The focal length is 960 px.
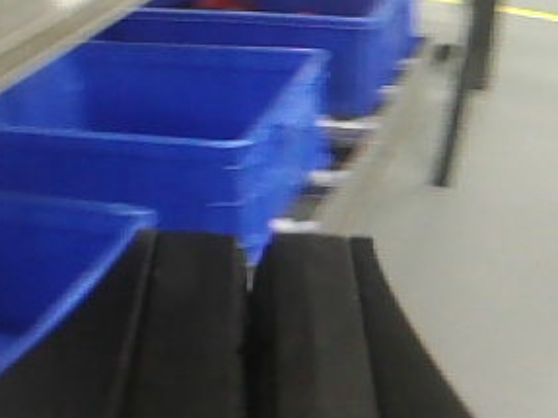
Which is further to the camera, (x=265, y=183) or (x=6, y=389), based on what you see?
(x=265, y=183)

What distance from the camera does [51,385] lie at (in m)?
0.088

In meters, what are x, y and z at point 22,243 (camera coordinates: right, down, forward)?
(-0.250, 0.034, 0.934)

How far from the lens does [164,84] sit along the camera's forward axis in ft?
3.826

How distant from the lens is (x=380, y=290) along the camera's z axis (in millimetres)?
114

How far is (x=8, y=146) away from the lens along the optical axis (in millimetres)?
973

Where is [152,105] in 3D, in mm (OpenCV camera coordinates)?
(-157, -129, 1182)

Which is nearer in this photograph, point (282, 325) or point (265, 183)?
point (282, 325)

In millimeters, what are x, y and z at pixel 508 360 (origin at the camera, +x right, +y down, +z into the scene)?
(389, 253, 1695)

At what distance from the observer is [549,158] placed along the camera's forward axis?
2.313m

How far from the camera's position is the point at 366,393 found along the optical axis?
0.094m

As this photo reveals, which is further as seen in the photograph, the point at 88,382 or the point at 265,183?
the point at 265,183

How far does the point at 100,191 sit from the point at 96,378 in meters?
0.882

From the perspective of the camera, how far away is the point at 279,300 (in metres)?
0.108

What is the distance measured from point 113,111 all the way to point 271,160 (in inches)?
12.14

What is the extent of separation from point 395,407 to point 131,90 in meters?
1.129

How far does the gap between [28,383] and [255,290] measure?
0.033 m

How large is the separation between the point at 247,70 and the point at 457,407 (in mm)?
1025

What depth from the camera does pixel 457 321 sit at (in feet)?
5.823

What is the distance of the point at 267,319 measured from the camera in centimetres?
10.6
